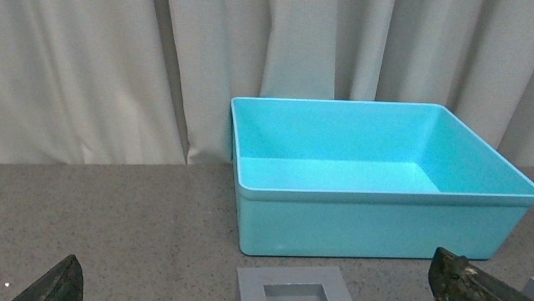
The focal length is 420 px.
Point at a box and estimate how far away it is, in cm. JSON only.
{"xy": [340, 177], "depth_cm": 62.9}
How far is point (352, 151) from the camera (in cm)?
65.8
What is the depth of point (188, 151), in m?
0.631
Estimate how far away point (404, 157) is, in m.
0.666
